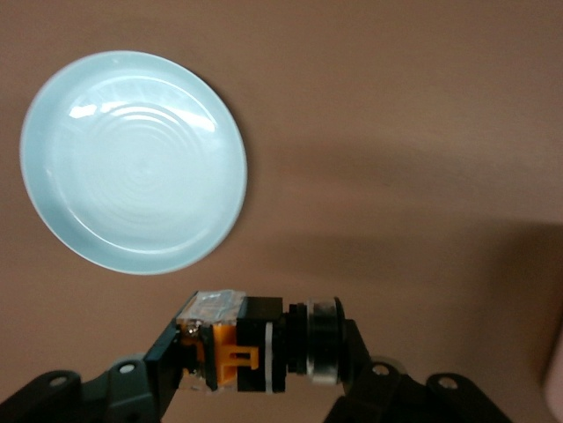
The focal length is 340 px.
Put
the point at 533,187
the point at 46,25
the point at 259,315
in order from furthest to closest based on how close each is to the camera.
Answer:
the point at 533,187, the point at 46,25, the point at 259,315

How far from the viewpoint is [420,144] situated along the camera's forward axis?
30.5 cm

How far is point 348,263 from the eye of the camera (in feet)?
1.07

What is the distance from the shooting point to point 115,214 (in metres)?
0.31

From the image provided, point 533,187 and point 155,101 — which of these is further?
point 533,187

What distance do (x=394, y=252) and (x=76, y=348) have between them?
1.078ft

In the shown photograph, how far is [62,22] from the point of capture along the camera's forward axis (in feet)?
0.90

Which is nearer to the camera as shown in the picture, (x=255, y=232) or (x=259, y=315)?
(x=259, y=315)

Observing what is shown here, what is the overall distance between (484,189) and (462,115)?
7.3 cm

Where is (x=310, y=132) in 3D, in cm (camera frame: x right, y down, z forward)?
(2.3, -7.3, 30.0)

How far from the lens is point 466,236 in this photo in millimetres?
325

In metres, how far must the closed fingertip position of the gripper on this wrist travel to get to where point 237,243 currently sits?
0.16

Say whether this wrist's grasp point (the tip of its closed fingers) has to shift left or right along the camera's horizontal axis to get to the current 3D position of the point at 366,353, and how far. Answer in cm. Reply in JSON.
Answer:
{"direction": "right", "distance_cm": 4.1}

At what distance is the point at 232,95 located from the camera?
291 millimetres

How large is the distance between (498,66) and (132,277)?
1.249 feet

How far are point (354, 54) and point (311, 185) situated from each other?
0.12 m

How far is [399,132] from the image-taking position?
30.2 cm

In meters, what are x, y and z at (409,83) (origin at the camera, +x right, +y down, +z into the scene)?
(0.108, -0.114, 0.293)

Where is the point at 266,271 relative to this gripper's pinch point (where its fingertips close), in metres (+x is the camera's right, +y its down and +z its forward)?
(-0.007, -0.008, 0.162)

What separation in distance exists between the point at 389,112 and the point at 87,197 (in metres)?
0.28

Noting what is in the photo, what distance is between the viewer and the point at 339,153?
30.4 cm

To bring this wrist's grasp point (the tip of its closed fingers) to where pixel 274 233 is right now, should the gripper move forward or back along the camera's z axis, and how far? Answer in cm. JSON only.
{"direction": "forward", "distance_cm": 15.5}

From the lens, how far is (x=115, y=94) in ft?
0.93

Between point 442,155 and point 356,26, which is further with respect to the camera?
point 442,155

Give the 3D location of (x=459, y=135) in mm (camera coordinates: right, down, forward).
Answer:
(157, -72, 304)

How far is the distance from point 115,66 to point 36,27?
74 millimetres

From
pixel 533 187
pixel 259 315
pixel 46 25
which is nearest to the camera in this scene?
pixel 259 315
